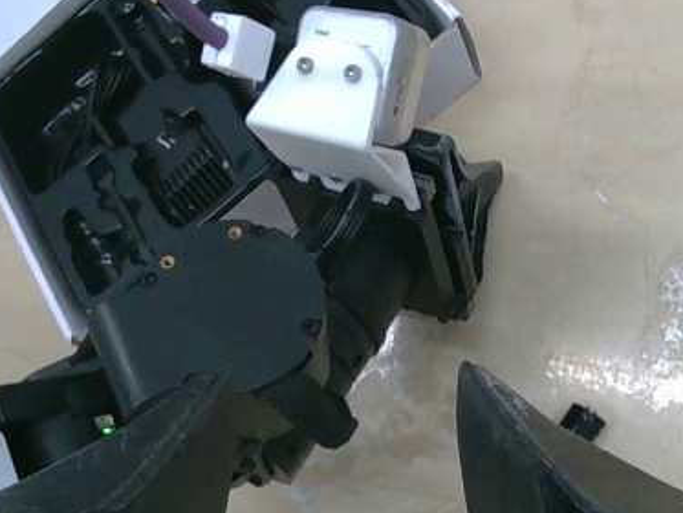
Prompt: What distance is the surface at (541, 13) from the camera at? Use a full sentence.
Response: The z-distance from the camera to the surface at (541, 13) is 41.9 cm.

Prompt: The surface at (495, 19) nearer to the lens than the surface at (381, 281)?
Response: No.

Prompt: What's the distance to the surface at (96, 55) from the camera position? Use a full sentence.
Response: The camera sees the surface at (96, 55) at a depth of 50.0 cm.

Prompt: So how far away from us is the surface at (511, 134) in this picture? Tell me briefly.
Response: The camera depth at the surface at (511, 134) is 40.5 cm.

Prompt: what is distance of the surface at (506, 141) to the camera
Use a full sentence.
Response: Seen from the camera, the surface at (506, 141) lies at a depth of 40.5 cm.

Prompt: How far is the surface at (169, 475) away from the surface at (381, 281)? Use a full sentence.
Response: The segment joining the surface at (169, 475) and the surface at (381, 281) has a length of 20.7 cm.

